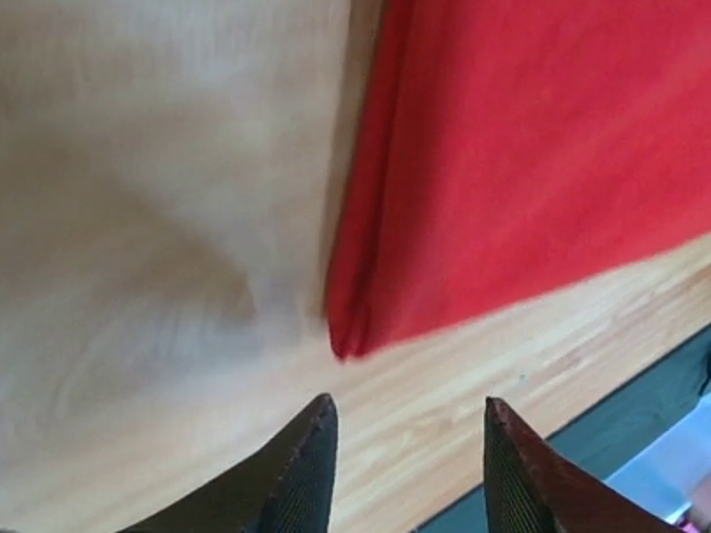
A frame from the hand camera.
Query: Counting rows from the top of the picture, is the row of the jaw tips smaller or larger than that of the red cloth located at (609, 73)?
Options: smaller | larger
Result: larger
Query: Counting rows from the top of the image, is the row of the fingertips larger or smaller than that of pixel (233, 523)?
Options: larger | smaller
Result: smaller
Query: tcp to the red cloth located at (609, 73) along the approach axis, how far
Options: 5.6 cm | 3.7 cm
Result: 5.6 cm
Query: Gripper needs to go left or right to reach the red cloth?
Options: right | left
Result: right
